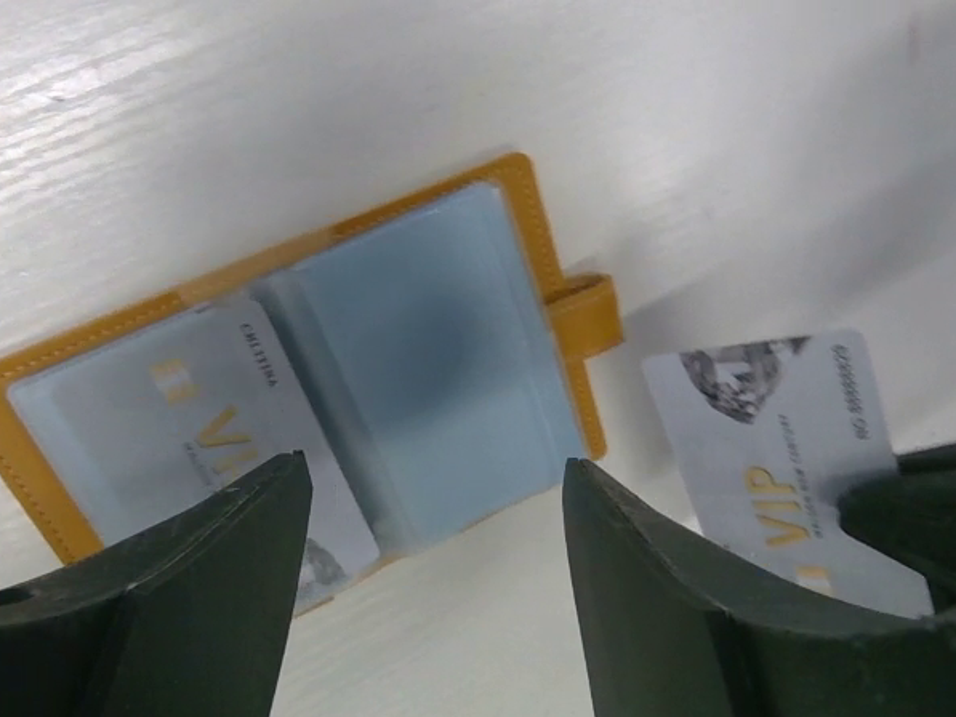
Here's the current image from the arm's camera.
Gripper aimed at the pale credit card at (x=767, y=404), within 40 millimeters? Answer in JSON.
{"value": false}

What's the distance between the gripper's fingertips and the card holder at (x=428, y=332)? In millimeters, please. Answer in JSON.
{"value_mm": 51}

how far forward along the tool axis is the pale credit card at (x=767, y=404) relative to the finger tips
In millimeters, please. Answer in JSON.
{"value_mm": 24}

